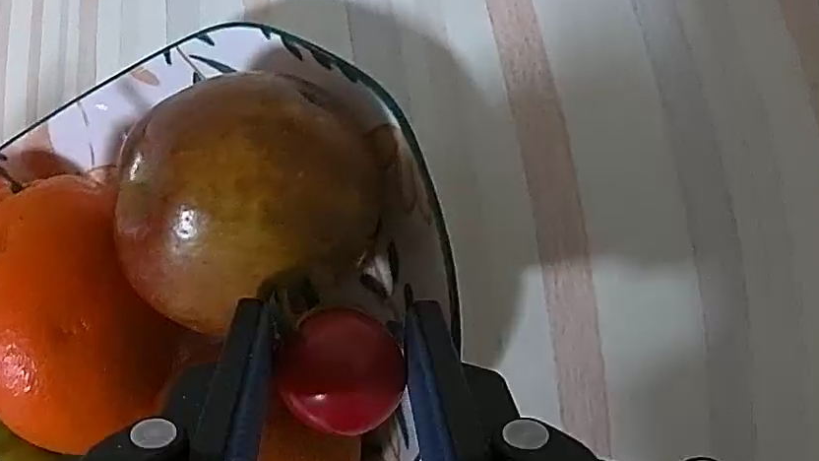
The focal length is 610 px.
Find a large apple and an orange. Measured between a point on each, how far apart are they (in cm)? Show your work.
Large apple: at (248, 214), depth ≈ 12.3 cm
Orange: at (46, 312), depth ≈ 13.7 cm
Gap in the image plane ≈ 6.1 cm
Depth gap = 13.7 - 12.3 = 1.4 cm
Distance = √(gap in the image plane² + depth gap²) = √(6.1² + 1.4²) = 6.3 cm
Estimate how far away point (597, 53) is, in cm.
15.3
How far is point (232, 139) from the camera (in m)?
0.125
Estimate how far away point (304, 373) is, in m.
0.116
